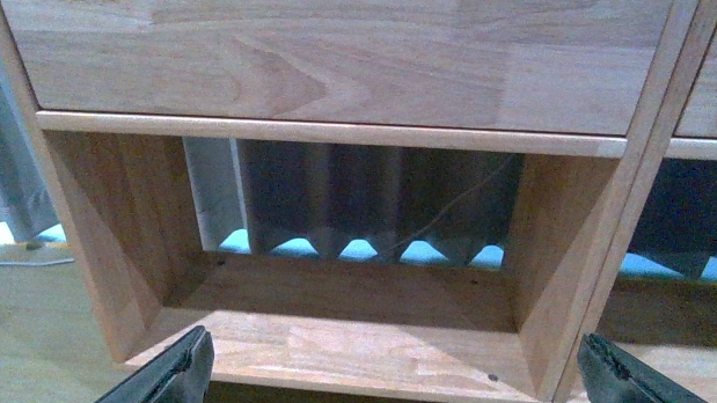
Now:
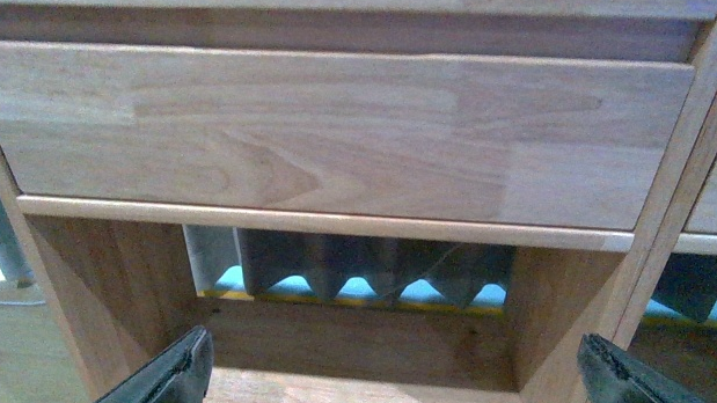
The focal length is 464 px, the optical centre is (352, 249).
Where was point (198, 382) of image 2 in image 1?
on the gripper
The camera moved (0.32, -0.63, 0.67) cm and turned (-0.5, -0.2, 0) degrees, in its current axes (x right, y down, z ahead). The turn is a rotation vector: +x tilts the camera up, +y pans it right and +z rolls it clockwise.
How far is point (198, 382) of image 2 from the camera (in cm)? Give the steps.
Match in image 1: it moves with the camera, so can't triangulate
Depth by eye ≈ 9.4 cm
